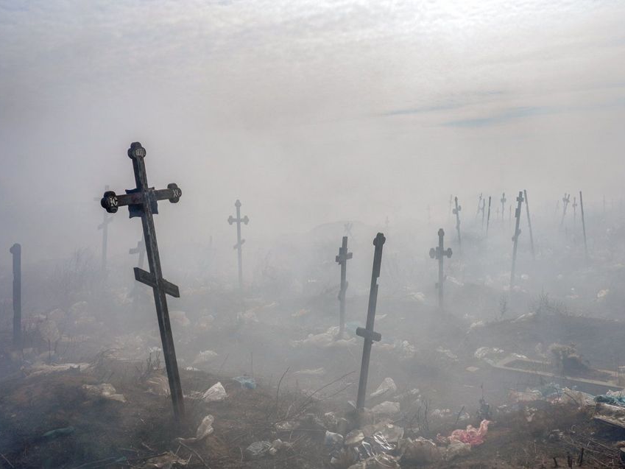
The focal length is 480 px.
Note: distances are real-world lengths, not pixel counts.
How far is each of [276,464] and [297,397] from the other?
257cm

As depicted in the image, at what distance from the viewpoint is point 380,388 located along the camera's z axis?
38.2 ft

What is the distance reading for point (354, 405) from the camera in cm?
931

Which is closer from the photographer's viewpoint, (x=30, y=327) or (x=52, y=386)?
(x=52, y=386)

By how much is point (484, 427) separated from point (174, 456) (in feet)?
16.5

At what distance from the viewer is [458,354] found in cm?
1535

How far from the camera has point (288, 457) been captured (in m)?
7.08

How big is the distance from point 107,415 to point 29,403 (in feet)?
4.80

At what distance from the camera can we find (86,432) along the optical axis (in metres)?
6.91

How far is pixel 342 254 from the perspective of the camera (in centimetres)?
1620

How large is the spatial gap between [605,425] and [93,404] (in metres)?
7.66

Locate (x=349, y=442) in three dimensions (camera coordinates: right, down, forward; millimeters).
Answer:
(581, 3251, 7453)

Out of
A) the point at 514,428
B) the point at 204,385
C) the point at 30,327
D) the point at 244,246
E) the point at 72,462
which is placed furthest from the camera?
the point at 244,246

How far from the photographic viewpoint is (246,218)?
24.8 m

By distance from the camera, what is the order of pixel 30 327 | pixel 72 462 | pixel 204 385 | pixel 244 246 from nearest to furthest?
pixel 72 462
pixel 204 385
pixel 30 327
pixel 244 246

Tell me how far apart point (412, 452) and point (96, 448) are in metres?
4.46

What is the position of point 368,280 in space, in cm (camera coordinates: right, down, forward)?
(332, 270, 2807)

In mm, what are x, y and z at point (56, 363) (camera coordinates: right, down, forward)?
(-7424, 3745, 14212)

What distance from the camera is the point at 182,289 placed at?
24790mm

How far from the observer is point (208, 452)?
6.77m

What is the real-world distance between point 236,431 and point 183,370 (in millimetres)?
3697

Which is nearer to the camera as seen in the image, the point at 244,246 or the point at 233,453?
the point at 233,453

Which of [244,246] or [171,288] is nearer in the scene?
[171,288]
